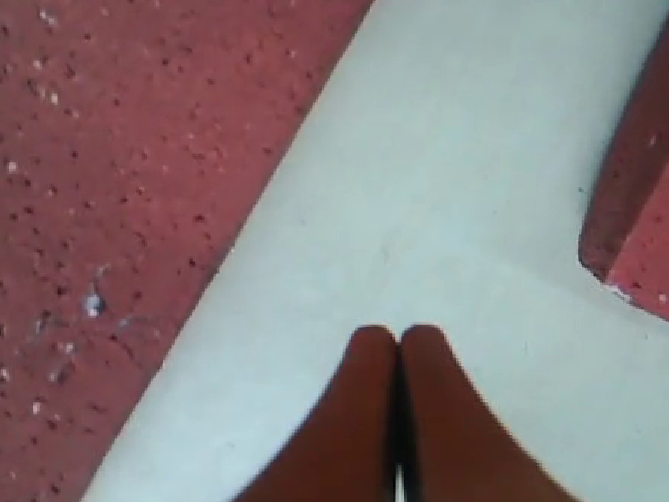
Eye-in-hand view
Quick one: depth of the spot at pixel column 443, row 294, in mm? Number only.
228
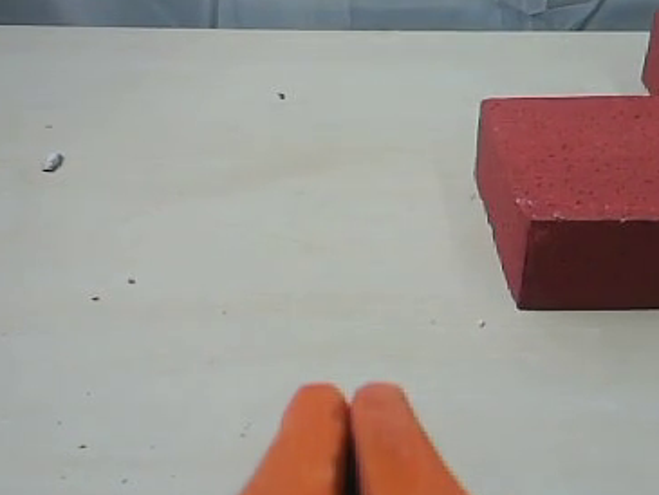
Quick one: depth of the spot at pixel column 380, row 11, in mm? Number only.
708
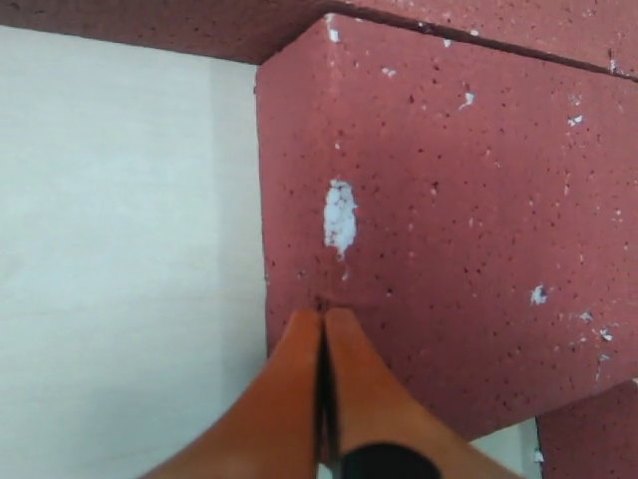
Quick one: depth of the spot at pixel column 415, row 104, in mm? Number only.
130
